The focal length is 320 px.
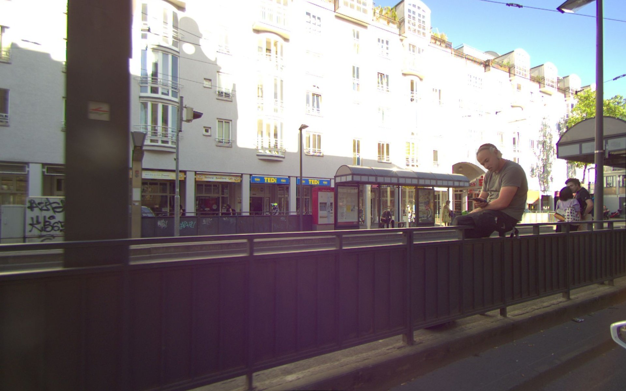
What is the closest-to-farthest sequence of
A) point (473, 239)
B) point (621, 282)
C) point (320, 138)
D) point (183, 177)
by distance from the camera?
point (473, 239) < point (621, 282) < point (183, 177) < point (320, 138)

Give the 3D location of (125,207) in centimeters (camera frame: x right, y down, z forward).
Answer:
(-105, 5, 178)

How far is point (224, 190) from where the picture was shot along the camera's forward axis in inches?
961

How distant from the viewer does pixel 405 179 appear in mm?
15111

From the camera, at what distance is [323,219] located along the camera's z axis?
550 inches

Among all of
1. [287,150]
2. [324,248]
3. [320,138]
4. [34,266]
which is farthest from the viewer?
[320,138]

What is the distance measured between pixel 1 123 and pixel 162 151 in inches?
258

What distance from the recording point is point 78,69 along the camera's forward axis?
1.70 m

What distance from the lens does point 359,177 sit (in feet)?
45.4

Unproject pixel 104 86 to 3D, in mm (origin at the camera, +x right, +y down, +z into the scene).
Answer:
(-1146, -579, 1743)

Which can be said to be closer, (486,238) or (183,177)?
(486,238)

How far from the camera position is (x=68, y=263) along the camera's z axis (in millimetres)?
7980

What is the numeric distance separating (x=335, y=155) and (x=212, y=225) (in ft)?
43.9

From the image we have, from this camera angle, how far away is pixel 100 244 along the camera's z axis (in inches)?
389

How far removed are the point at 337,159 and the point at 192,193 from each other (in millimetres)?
10458

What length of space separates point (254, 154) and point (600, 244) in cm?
1789

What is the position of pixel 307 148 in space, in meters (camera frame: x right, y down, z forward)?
(-0.53, -3.29, 22.36)

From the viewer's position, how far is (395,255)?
31.0 feet

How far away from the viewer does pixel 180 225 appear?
37.6 feet

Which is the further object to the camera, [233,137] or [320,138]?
[320,138]

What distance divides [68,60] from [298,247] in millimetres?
9858

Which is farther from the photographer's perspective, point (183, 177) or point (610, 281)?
point (183, 177)

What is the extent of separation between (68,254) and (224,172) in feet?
38.3
